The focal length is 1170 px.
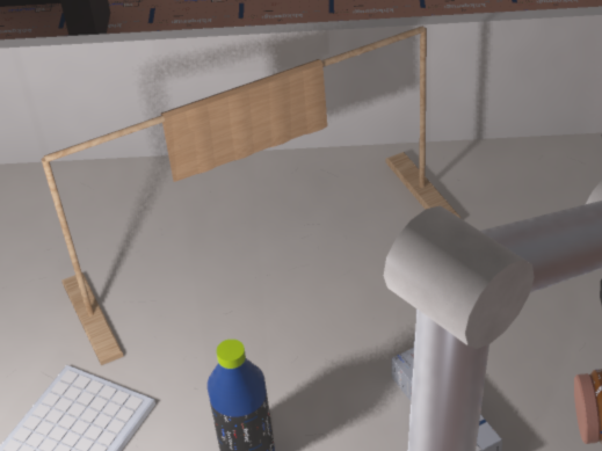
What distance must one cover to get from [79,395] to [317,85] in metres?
0.48

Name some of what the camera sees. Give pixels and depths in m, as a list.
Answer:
- bottle (240, 411): 1.247 m

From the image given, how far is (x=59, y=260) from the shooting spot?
5.259 feet

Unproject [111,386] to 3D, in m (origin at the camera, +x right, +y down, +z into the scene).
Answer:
(-0.230, 0.196, 1.419)

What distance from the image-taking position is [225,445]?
130.2 cm

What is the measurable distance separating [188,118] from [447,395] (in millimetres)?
629

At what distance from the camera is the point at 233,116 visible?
1.40 metres

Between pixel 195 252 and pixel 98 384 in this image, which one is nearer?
pixel 98 384

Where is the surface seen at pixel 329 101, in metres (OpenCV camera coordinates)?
(0.042, -0.178, 1.678)

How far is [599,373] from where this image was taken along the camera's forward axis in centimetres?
119.1

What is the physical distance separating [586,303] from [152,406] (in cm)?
56.2

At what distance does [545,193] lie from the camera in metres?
1.63

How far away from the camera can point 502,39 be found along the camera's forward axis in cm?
160.4

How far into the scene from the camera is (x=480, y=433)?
4.278ft

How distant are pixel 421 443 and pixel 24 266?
853 millimetres

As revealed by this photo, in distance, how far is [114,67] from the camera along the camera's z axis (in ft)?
5.37
